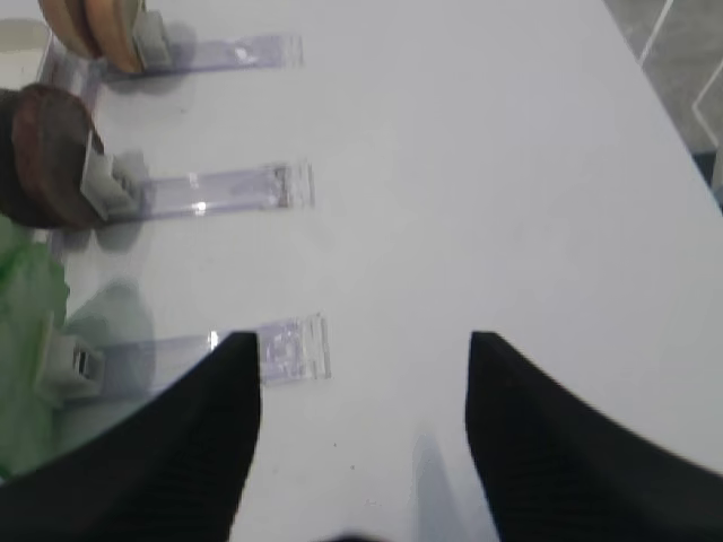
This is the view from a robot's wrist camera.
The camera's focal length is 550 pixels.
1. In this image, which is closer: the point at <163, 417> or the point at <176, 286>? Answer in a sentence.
Looking at the point at <163, 417> and the point at <176, 286>, what sits nearer the lens is the point at <163, 417>.
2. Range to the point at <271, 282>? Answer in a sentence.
Looking through the camera, the point at <271, 282> is about 352 mm away.
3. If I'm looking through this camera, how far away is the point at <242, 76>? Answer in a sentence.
From the lens, the point at <242, 76> is about 454 mm away.
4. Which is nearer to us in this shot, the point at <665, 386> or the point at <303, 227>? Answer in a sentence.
Measured from the camera, the closer of the point at <665, 386> and the point at <303, 227> is the point at <665, 386>.
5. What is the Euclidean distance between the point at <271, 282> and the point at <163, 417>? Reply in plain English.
Straight-line distance, the point at <271, 282> to the point at <163, 417>: 271 mm.
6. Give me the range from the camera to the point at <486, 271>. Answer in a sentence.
The z-distance from the camera to the point at <486, 271> is 352 mm.
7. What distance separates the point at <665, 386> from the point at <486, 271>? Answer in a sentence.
Measured point to point, the point at <665, 386> and the point at <486, 271> are 118 mm apart.
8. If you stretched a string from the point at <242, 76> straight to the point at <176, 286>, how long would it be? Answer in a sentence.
The 3D distance between the point at <242, 76> and the point at <176, 286> comes to 196 mm.
